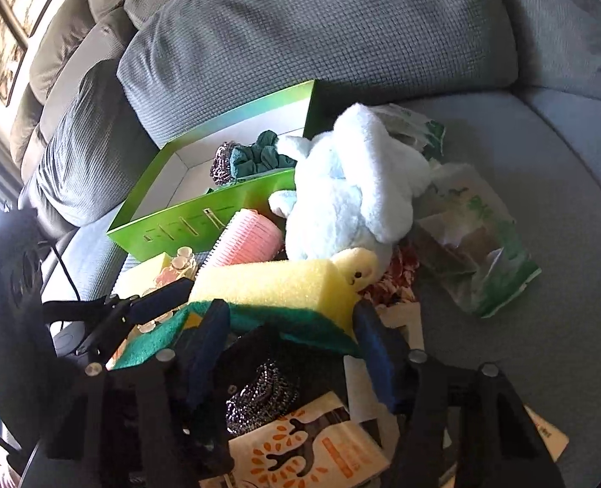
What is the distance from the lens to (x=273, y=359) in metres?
0.128

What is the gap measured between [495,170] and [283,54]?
0.915ft

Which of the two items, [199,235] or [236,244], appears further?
[199,235]

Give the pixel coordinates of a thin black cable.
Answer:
(64, 268)

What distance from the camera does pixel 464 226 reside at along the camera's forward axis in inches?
4.75

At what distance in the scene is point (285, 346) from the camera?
0.139 m

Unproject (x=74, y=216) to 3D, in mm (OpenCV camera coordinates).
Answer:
(-755, -86, 620)

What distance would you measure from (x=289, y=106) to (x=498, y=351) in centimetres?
35.8

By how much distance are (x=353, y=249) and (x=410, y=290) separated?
56mm

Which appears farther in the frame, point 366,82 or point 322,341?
point 366,82

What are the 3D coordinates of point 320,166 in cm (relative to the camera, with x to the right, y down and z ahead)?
(1.1, -4.4, 14.3)

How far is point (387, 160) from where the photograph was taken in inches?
4.72

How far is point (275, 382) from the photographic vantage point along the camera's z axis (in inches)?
4.73

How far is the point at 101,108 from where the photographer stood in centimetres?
36.9

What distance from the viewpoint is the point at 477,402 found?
0.055 m

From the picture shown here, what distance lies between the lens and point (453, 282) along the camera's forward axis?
0.449 ft

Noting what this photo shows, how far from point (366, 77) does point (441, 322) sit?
11.60 inches

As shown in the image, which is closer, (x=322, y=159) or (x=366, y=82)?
(x=322, y=159)
